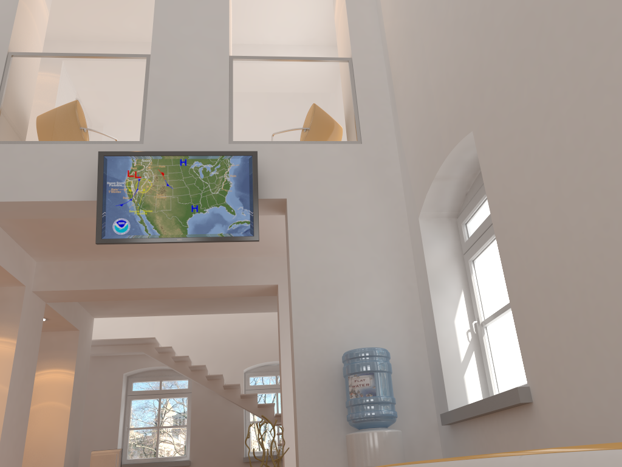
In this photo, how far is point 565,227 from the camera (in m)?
2.48

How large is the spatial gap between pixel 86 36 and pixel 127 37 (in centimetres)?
62

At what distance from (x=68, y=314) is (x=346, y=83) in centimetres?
557

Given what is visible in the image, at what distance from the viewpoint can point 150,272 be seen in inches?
281

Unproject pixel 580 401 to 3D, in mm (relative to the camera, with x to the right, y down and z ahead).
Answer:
(1195, 745, 2389)

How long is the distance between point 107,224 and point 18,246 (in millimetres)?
2624

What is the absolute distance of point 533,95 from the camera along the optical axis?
2747 mm

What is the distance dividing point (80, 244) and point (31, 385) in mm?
1937

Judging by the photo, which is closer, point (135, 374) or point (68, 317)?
point (68, 317)

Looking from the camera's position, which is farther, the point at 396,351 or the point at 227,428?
the point at 227,428

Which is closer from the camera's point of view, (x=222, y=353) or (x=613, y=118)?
(x=613, y=118)

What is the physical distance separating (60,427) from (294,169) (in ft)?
19.3

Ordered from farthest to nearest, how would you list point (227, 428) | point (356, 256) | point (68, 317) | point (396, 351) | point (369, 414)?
1. point (227, 428)
2. point (68, 317)
3. point (356, 256)
4. point (396, 351)
5. point (369, 414)

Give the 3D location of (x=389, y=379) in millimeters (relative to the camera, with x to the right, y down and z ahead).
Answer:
(584, 1088, 4030)

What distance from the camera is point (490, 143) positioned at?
3.25m

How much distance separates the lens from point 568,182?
2.45 meters

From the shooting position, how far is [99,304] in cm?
886

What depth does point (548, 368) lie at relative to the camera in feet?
8.67

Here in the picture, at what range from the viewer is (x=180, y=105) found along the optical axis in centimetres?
533

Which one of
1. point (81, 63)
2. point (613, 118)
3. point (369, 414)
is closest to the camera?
point (613, 118)

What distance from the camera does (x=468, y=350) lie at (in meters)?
4.24

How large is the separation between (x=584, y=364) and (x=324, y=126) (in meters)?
3.62

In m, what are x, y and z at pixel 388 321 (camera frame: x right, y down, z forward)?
(0.66, 0.75, 4.60)
